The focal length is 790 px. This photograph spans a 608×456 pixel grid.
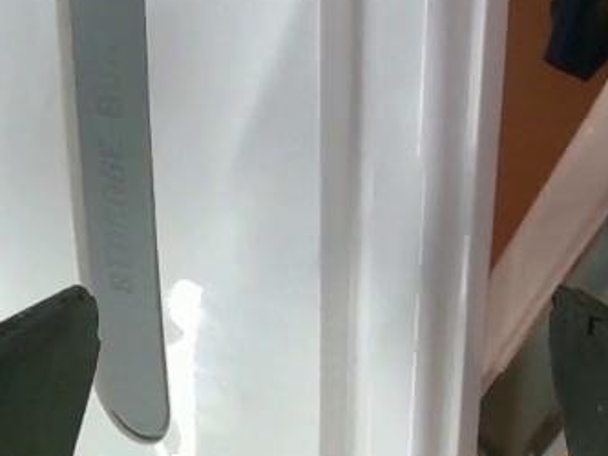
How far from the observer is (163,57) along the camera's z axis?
0.675 ft

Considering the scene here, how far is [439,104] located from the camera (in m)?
0.16

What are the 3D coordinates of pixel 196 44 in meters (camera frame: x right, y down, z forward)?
(-0.027, -0.046, 0.198)

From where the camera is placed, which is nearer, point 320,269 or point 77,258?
point 320,269

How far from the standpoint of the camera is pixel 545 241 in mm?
166

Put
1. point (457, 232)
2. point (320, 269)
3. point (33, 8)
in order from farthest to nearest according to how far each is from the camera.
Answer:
1. point (33, 8)
2. point (320, 269)
3. point (457, 232)

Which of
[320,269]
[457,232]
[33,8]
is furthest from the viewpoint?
[33,8]

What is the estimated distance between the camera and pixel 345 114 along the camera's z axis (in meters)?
0.17

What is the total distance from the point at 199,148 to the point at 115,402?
93 mm

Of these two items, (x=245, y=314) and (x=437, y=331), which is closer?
(x=437, y=331)

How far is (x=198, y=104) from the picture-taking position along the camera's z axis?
201 millimetres

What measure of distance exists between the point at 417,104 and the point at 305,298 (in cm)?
5.8

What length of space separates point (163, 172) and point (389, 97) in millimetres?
76

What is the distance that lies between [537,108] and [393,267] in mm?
152

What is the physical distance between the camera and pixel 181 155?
0.685 feet

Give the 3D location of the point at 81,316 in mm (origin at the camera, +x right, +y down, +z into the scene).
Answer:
(-38, 15, 140)

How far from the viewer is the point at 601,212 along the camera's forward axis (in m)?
0.16

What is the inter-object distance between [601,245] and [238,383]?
0.330ft

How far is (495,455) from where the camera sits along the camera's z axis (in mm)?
217

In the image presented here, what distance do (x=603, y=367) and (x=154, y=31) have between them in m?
0.14

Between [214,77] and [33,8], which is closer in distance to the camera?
[214,77]

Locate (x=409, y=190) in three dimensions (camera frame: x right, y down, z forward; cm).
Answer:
(2.3, -0.8, 16.6)

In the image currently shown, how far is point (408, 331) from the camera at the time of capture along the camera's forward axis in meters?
0.18
